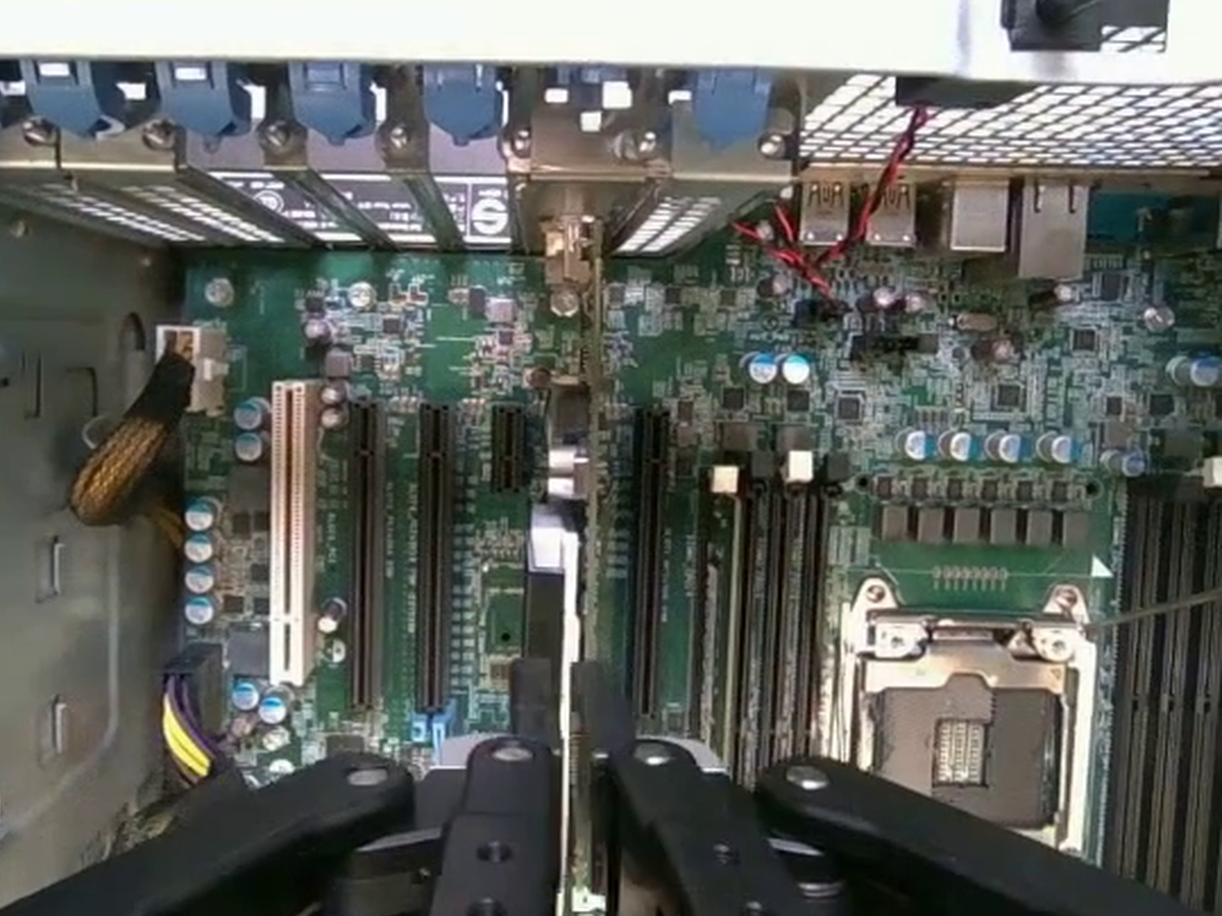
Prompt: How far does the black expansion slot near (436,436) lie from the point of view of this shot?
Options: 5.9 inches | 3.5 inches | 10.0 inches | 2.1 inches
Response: 10.0 inches

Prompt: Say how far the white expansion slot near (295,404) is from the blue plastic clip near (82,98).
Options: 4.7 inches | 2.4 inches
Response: 4.7 inches

